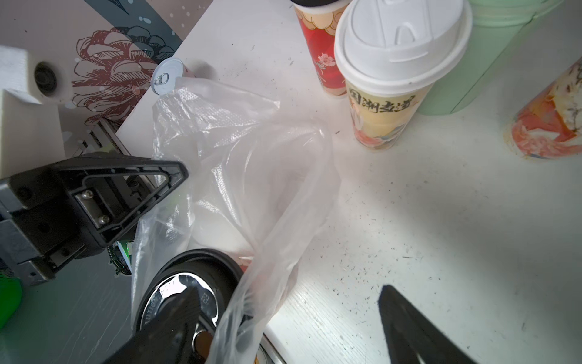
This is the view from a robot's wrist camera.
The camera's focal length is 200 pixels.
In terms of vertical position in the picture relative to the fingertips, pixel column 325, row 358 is further down.
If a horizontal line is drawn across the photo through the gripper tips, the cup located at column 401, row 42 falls above it.
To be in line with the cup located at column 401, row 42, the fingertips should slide 2.8 in to the right.
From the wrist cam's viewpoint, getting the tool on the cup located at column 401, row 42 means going up.
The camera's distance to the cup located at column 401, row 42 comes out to 5.3 in.
